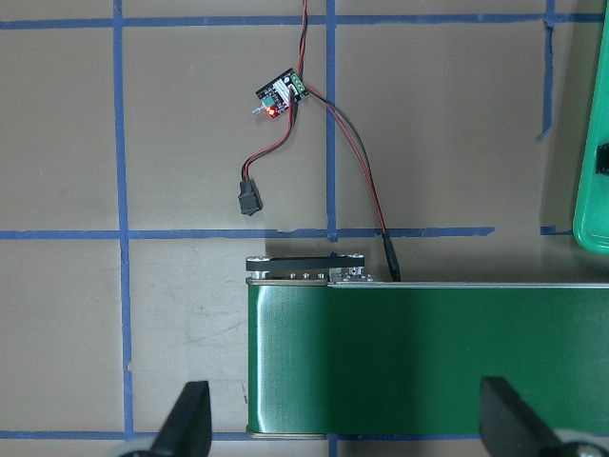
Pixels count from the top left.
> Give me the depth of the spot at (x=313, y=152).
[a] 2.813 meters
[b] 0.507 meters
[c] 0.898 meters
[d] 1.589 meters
[b]
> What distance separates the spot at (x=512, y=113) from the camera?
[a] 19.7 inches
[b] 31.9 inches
[a]
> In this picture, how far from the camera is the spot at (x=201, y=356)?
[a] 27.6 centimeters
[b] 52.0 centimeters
[b]
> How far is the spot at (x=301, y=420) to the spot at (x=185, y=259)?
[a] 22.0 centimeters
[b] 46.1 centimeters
[a]
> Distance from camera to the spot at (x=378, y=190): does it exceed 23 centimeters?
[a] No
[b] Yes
[b]
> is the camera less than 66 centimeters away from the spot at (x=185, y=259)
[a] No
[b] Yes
[b]
